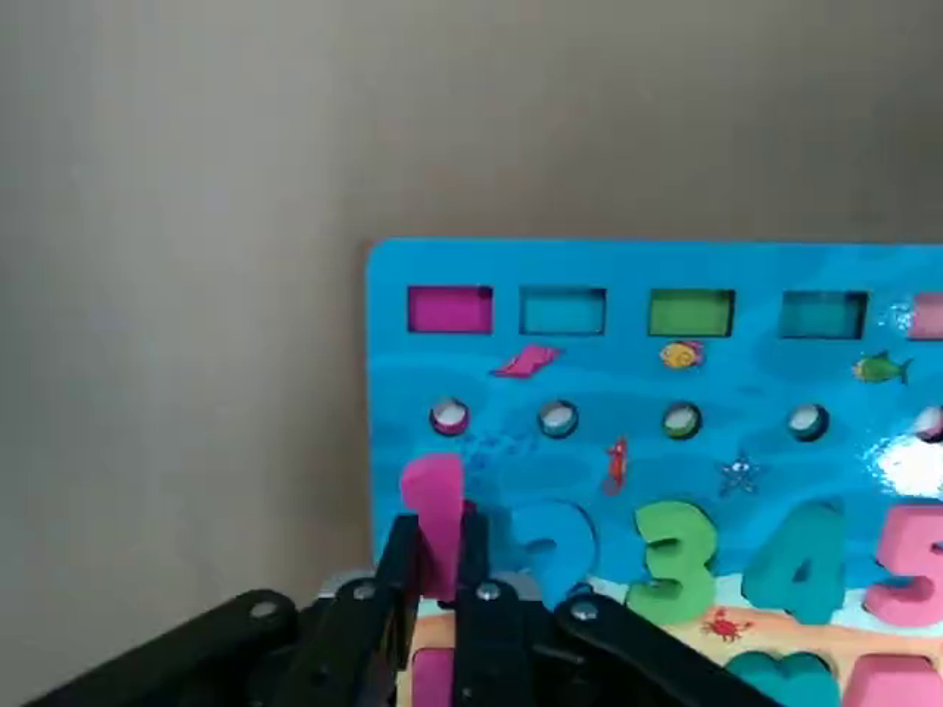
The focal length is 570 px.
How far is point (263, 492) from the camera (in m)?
0.183
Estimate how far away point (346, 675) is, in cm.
8.0
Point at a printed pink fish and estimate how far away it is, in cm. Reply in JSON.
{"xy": [535, 357], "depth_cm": 16.5}
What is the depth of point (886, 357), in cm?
16.4
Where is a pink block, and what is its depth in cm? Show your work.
Position in the image: (433, 479)
Opposite edges: (432, 454), (432, 597)
Apparent span = 597 - 454 = 143 px
Real span: about 3.8 cm
Distance = focal length * real span / apparent span = 570 * 3.8 / 143 = 15.1 cm
